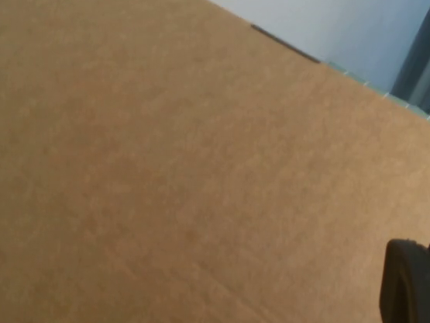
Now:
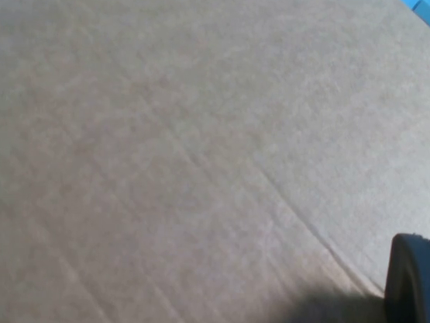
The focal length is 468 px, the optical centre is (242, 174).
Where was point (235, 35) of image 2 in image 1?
[170, 149]
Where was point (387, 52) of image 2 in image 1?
[315, 120]
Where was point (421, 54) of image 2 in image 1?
[349, 112]
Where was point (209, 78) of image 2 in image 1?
[147, 193]
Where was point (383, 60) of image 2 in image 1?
[311, 128]
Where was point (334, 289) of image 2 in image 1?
out of view
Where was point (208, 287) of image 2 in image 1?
out of view
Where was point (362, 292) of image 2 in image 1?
out of view
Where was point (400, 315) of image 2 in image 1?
on the gripper
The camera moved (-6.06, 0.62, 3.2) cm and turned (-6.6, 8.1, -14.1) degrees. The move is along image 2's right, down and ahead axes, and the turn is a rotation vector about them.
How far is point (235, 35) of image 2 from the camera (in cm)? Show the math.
In image 1: (170, 149)
Lens distortion: small
Corrected for the turn = (170, 149) rotated by (6.6, -8.1, 14.1) degrees = (115, 67)
Parallax in x = 115 - 235 = -120 px
Pixels from centre = 115 - 242 = -127 px
Depth = (focal length · move right - pixels from centre · move ahead) / parallax = (468 · (-6.06) - (-127) · 3.2) / (-120) = (-2836.08 - (-406.4)) / (-120) = -2429.68 / (-120) = 20.2 cm
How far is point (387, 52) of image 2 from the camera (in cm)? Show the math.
In image 1: (315, 120)
Lens distortion: small
Corrected for the turn = (315, 120) rotated by (6.6, -8.1, 14.1) degrees = (267, 78)
Parallax in x = 267 - 387 = -120 px
Pixels from centre = 267 - 242 = 25 px
Depth = (focal length · move right - pixels from centre · move ahead) / parallax = (468 · (-6.06) - 25 · 3.2) / (-120) = (-2836.08 - 80) / (-120) = -2916.08 / (-120) = 24.3 cm
